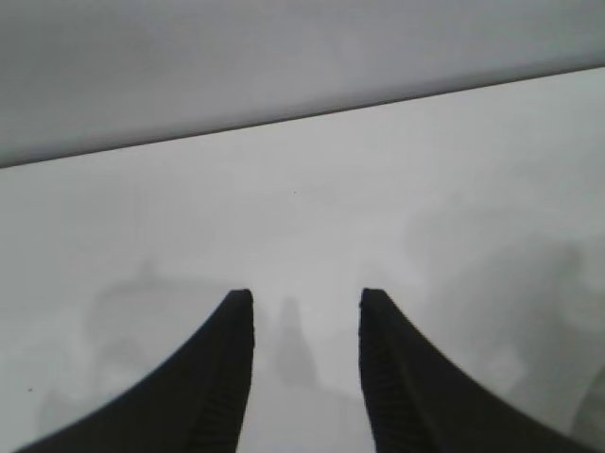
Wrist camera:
### What's the spatial distance between the surface at (354, 365) and the surface at (162, 383)?
Approximately 18.2 cm.

### the depth at the surface at (211, 303)?
Approximately 25.0 cm.

### The surface at (283, 426) is how far from the camera?
Approximately 23.6 cm.

